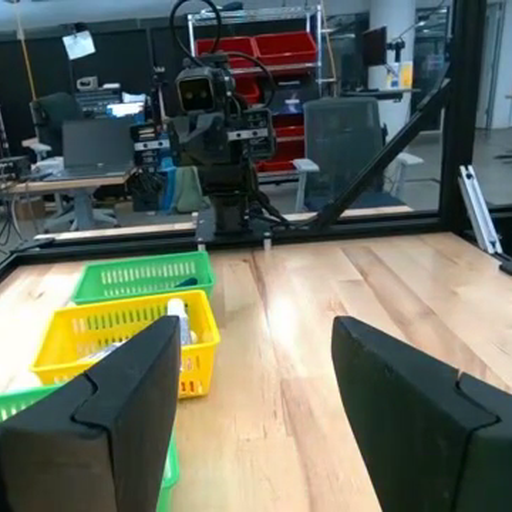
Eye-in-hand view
the yellow bin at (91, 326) lateral displacement relative to the gripper: left 137 mm
approach-axis distance from fingertips to the yellow bin: 314 mm
